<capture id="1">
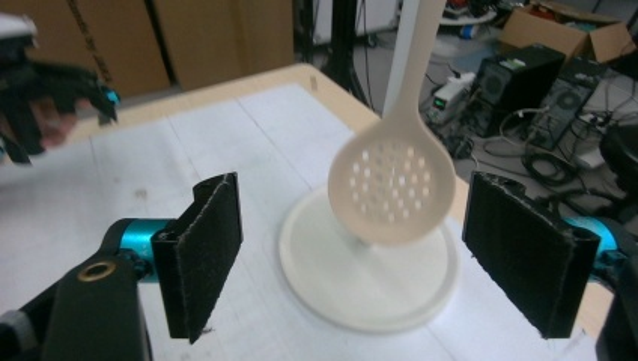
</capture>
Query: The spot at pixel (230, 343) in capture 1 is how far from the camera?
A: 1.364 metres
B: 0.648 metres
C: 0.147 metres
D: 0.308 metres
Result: D
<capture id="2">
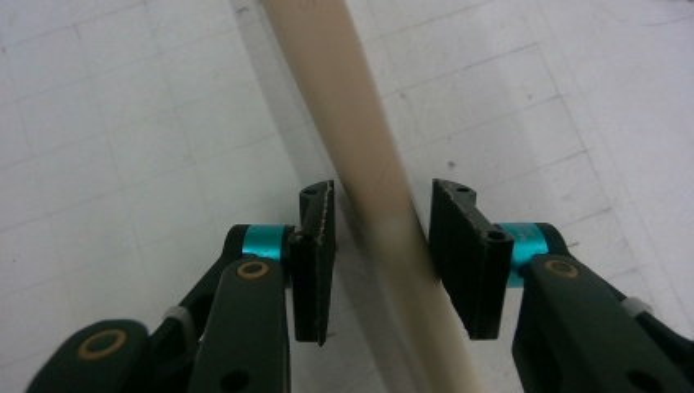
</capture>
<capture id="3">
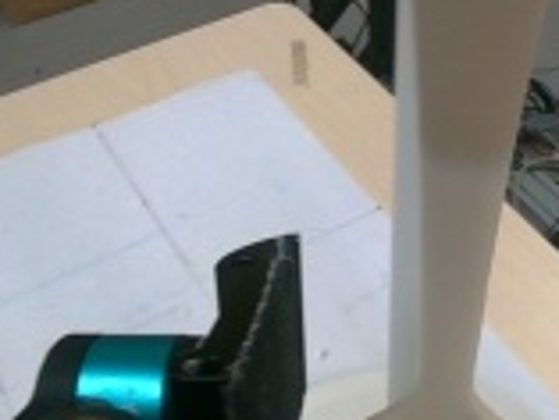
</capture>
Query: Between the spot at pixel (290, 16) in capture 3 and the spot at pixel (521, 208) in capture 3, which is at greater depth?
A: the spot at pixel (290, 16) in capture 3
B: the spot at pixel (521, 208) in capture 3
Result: B
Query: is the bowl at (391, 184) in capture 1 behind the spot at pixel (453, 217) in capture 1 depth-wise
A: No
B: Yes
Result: A
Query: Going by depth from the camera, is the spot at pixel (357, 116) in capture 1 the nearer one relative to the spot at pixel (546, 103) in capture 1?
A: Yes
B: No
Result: A
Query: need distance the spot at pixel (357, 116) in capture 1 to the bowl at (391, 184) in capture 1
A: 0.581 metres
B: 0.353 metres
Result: B
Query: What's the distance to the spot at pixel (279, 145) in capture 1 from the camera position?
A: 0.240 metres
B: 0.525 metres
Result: B
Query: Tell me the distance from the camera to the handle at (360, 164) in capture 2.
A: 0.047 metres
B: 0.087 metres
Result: B
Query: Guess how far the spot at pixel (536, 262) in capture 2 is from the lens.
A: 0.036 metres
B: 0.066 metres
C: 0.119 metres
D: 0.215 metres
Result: B
